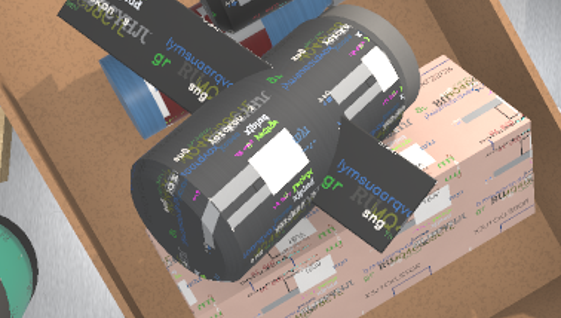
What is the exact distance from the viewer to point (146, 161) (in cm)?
37.2

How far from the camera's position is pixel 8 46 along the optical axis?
0.49 m

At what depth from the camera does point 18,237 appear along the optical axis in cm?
46.4

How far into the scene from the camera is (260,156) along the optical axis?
0.37m

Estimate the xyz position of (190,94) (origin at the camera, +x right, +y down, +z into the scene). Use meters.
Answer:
(-0.044, -0.032, 0.407)

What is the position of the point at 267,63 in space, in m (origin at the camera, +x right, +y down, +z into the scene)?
(-0.007, -0.046, 0.407)

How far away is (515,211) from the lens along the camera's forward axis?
49.0 cm

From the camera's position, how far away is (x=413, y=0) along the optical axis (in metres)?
0.54

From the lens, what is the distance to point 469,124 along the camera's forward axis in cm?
45.4

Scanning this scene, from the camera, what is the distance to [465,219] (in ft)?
1.54

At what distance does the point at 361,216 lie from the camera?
1.287 feet
